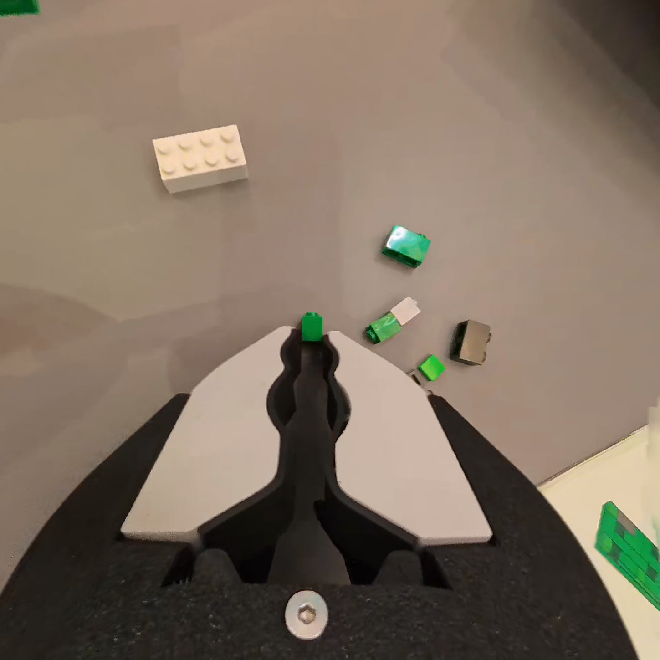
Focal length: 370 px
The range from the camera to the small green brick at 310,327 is 5.5 inches.
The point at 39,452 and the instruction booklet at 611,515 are 8.9 inches apart.
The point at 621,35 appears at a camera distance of 7.3 inches.
